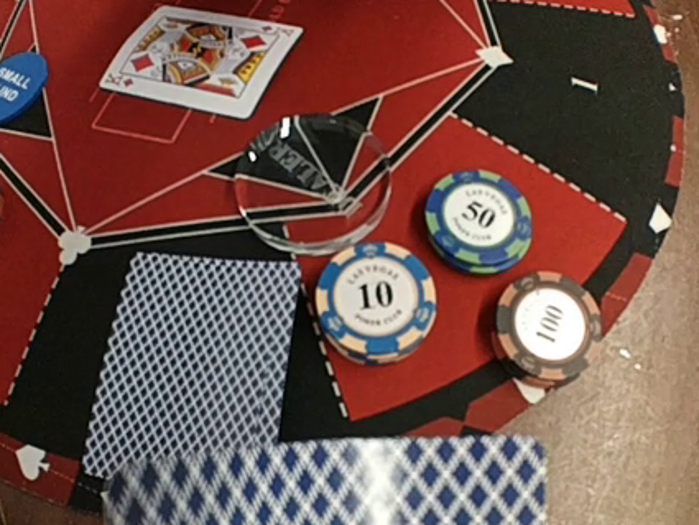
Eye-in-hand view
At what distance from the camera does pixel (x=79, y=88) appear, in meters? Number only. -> 0.248
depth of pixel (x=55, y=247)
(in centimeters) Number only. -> 21.1
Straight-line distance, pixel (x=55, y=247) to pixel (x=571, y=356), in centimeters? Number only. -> 20.6
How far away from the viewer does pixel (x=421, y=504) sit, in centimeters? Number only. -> 6.1
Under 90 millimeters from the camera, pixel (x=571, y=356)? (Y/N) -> N.
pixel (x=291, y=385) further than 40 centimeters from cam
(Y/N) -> N.
